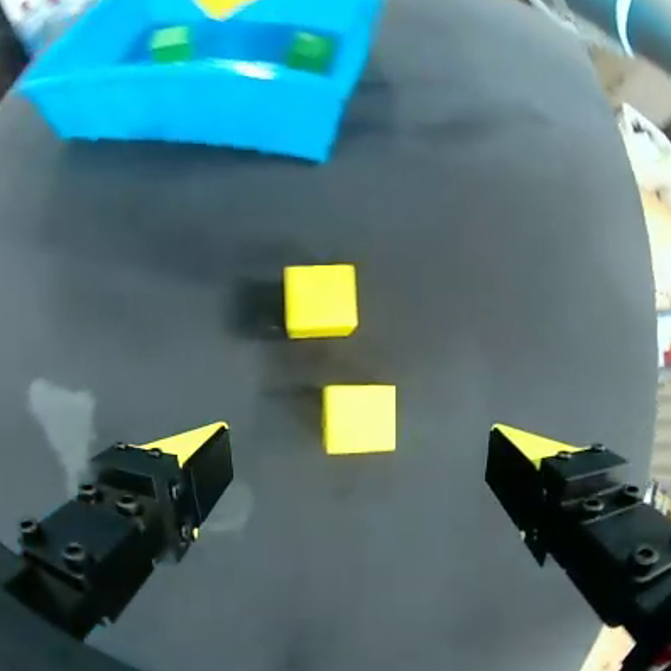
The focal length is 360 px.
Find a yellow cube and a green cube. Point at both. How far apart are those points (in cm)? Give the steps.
Yellow cube: pixel (359, 411), depth ≈ 15.2 cm
Green cube: pixel (310, 51), depth ≈ 19.6 cm
Difference across the image ≈ 21.9 cm
Depth difference = 19.6 - 15.2 = 4.4 cm
Straight-line distance = √(difference across the image² + depth difference²) = √(21.9² + 4.4²) = 22.3 cm
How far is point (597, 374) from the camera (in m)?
0.21
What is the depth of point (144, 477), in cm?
6.5
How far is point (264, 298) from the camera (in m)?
0.19
